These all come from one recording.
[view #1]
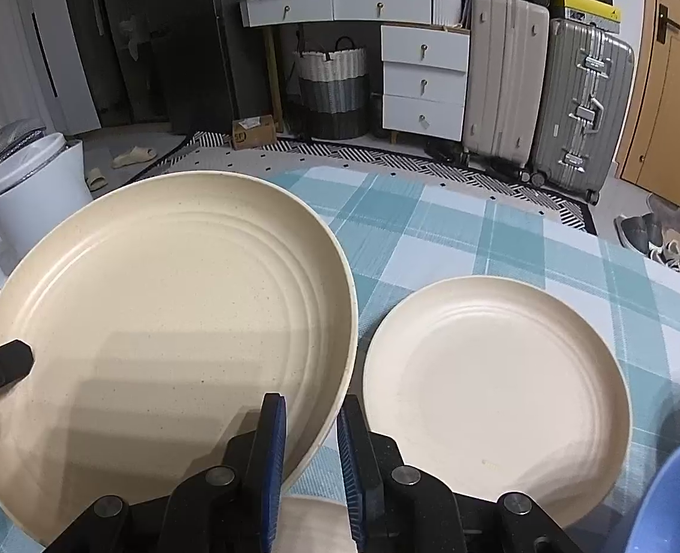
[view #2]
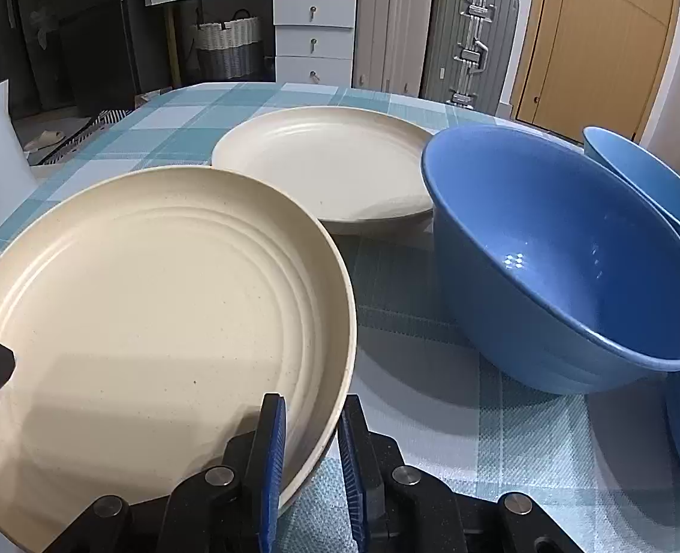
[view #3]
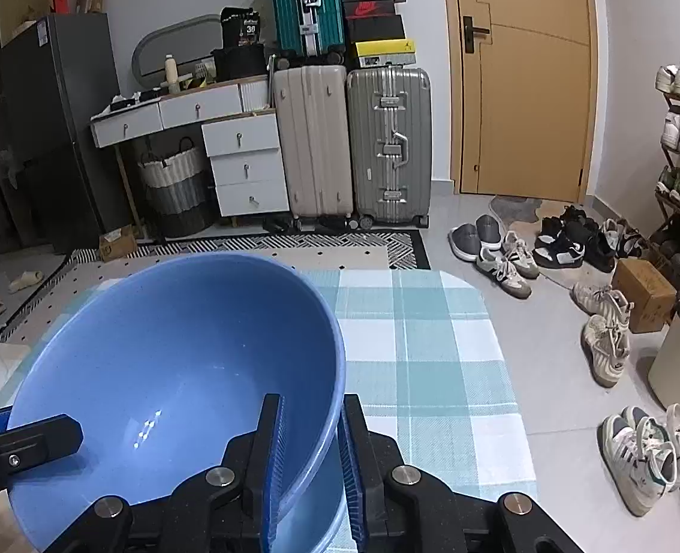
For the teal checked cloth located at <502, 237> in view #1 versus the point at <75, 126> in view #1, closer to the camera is the teal checked cloth located at <502, 237> in view #1.
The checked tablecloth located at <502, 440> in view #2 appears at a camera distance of 162 millimetres.
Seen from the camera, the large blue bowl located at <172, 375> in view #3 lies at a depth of 193 millimetres.
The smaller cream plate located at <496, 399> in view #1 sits 240 millimetres from the camera.
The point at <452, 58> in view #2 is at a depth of 1457 millimetres.
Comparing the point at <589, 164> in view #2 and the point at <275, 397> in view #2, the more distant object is the point at <589, 164> in view #2.
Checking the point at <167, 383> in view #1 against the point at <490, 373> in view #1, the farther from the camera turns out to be the point at <490, 373> in view #1.
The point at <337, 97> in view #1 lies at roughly 1708 millimetres from the camera.
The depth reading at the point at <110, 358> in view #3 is 176 millimetres.
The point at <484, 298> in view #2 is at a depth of 135 millimetres.
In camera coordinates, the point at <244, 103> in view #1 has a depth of 1888 millimetres.
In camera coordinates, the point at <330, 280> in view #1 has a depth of 153 millimetres.
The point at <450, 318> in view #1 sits 290 millimetres from the camera.
